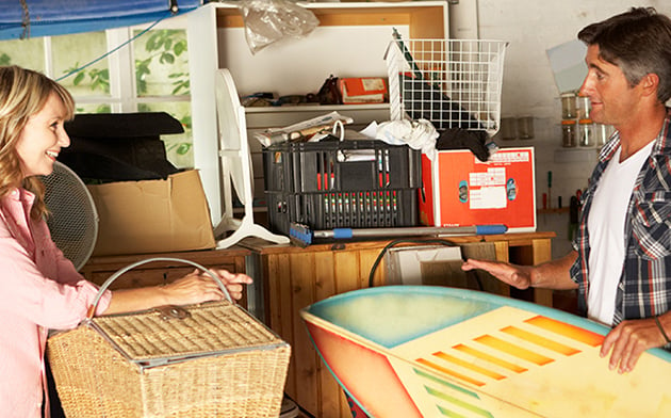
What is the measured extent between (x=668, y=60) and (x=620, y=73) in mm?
111

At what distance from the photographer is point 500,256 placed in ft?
10.5

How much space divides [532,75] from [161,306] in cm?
334

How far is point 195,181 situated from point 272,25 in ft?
4.08

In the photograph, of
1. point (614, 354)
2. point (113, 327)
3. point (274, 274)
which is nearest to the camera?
point (113, 327)

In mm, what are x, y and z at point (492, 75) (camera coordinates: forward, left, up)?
(3387, -625, 532)

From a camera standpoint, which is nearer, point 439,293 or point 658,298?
point 658,298

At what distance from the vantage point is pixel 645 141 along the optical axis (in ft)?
6.83

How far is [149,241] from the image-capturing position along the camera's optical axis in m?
3.05

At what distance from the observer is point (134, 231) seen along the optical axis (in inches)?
119

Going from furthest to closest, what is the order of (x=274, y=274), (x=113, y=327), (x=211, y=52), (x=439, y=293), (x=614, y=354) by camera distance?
1. (x=211, y=52)
2. (x=274, y=274)
3. (x=439, y=293)
4. (x=614, y=354)
5. (x=113, y=327)

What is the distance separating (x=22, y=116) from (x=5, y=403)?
0.58 metres

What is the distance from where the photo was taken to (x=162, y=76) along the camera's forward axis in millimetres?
4348

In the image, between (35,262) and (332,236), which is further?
(332,236)

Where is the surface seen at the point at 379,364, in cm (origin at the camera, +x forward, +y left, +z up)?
(255, -13, -47)

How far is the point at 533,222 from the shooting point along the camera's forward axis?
10.8 feet

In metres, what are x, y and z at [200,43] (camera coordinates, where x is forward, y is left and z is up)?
(4.16, 0.66, 0.81)

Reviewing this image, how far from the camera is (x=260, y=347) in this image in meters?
1.58

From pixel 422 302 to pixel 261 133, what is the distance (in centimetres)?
120

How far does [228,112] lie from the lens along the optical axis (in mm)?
3346

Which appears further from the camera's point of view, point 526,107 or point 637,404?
point 526,107

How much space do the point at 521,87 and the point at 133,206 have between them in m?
2.51

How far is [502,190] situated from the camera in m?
3.25
